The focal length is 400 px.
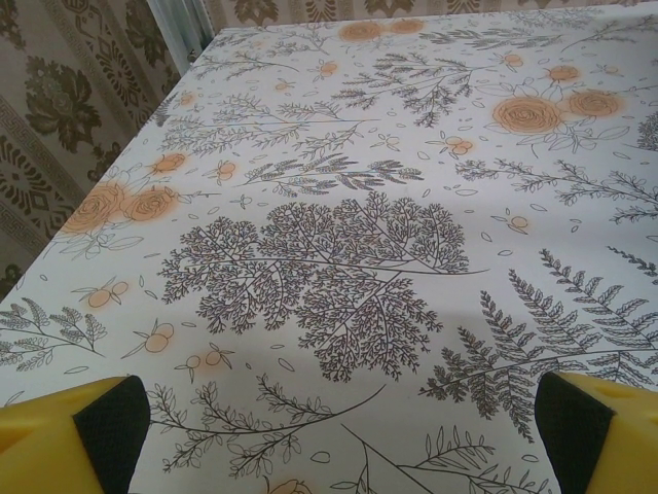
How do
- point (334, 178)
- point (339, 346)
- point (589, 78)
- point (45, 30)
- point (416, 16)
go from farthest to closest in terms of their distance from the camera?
point (416, 16)
point (45, 30)
point (589, 78)
point (334, 178)
point (339, 346)

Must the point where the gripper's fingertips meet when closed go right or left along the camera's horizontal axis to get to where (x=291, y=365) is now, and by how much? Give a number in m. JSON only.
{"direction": "left", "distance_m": 0.019}

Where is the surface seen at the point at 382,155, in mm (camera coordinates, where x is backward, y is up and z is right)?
(-245, 56, 31)

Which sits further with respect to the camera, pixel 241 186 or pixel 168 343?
pixel 241 186

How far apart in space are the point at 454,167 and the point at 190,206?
15.7 centimetres

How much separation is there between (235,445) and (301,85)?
258mm

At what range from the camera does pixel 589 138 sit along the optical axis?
0.229 metres

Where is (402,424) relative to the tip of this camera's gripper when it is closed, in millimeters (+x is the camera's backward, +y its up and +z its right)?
(-53, -31, 24)

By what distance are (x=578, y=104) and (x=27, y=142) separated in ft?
1.245

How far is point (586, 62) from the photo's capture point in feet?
0.915

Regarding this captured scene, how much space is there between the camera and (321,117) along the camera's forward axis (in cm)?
28.0

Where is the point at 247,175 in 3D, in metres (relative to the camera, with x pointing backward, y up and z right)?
(-0.251, 0.045, -0.053)

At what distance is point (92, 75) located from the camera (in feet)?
1.111

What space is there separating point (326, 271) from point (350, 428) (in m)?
0.074

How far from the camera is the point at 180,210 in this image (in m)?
0.239

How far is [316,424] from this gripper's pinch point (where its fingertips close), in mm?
67

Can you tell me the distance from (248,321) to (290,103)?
0.182 metres

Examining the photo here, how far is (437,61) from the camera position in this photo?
12.10 inches

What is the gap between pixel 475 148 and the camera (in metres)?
0.237

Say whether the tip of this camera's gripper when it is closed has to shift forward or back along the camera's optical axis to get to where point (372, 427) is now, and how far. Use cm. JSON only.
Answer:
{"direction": "forward", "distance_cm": 5.4}

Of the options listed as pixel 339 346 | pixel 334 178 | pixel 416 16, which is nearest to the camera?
pixel 339 346

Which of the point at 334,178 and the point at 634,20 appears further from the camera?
the point at 634,20

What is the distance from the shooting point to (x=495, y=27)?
330 mm

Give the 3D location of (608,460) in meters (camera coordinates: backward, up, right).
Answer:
(-0.070, -0.037, 0.048)

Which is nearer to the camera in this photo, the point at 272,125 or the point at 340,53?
the point at 272,125

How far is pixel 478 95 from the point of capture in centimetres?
27.1

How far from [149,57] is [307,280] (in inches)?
13.45
